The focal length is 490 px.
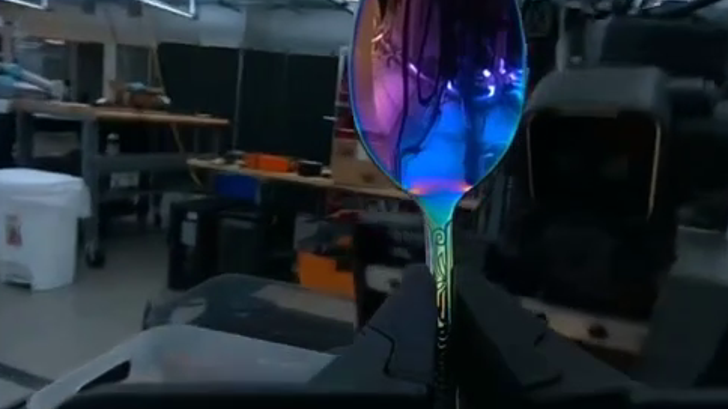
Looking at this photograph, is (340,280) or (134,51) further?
(134,51)

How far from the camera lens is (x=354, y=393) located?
0.04 m

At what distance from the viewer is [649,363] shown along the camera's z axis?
12.8cm

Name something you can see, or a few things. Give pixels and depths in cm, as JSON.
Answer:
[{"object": "iridescent purple-blue spoon", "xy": [438, 63], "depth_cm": 10.2}]

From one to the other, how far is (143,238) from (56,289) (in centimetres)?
114.7

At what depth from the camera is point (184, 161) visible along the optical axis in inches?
148.89

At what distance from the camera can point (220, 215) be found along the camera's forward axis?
2.84 m

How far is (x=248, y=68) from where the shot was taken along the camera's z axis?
4.53 meters

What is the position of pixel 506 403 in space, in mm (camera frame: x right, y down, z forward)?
(20, 28, 66)

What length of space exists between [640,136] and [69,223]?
10.393 ft

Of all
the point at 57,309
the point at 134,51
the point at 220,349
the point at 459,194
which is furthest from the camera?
the point at 134,51

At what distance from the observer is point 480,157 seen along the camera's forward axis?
0.10m

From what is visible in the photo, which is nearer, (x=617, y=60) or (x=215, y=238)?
(x=617, y=60)

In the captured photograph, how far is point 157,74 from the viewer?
497.7 cm

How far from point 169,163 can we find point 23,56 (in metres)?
2.19

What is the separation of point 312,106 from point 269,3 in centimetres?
146.6

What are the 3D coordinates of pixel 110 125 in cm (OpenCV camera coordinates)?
(-175.4, -54.9, 353.6)

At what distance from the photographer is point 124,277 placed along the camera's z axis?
3.08 metres
